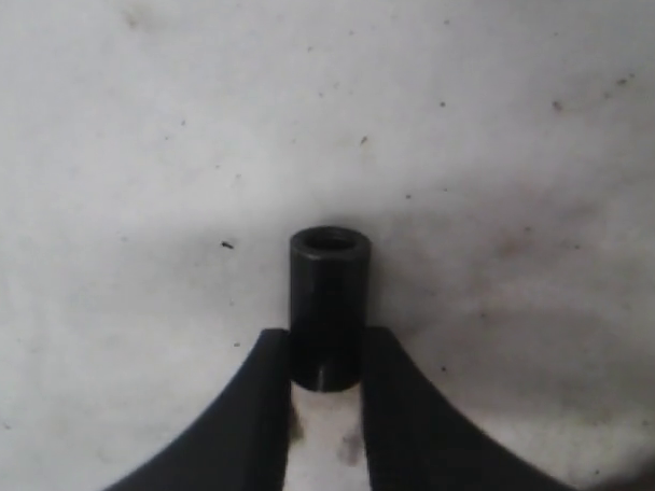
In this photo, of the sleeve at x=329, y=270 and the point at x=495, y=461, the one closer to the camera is the point at x=495, y=461.
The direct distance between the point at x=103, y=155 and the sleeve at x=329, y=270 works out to 64mm.
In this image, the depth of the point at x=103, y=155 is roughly 128mm.
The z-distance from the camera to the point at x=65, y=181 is 131mm.
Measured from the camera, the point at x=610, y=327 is 125mm away.
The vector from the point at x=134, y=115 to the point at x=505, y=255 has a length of 93mm.
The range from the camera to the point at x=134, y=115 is 123mm.
